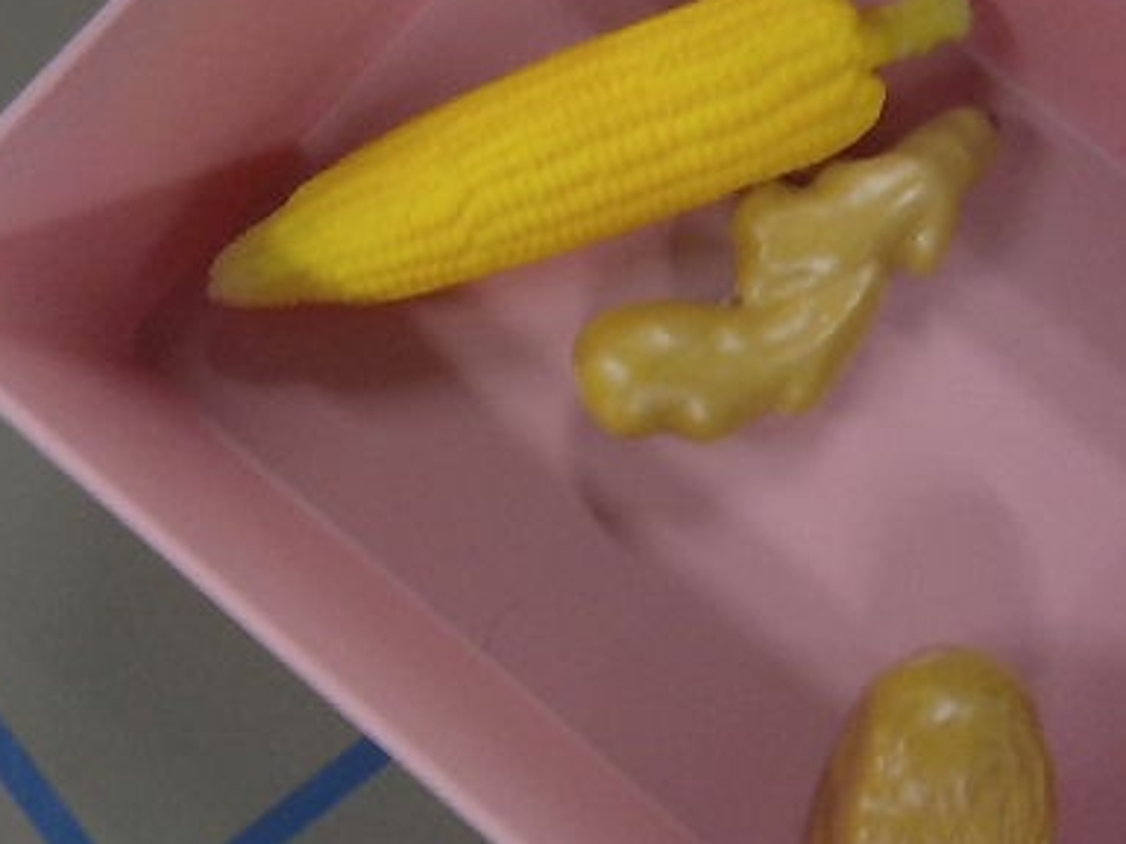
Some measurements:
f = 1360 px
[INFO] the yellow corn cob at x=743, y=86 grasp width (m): 0.048
